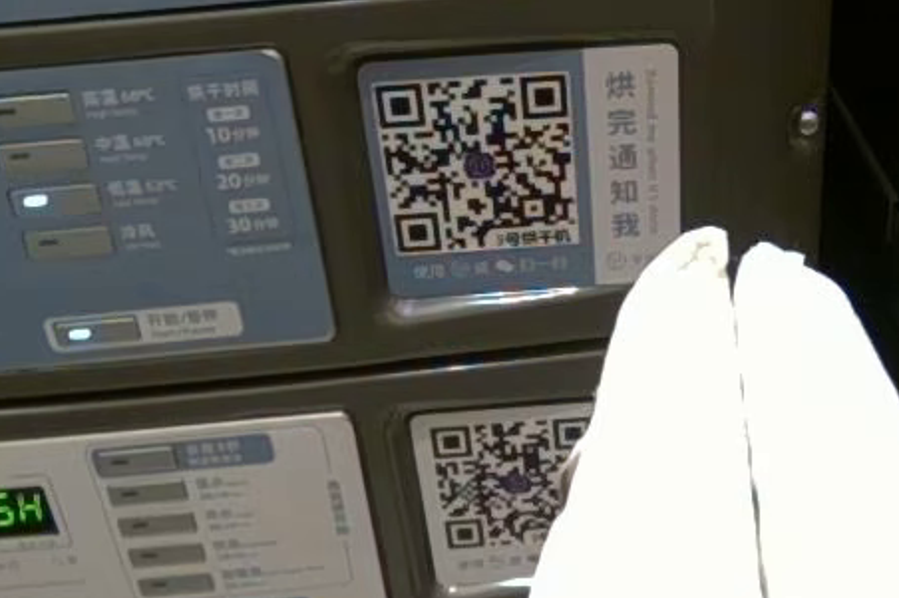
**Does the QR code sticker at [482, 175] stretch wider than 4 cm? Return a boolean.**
True

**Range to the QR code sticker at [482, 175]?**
42.7 cm.

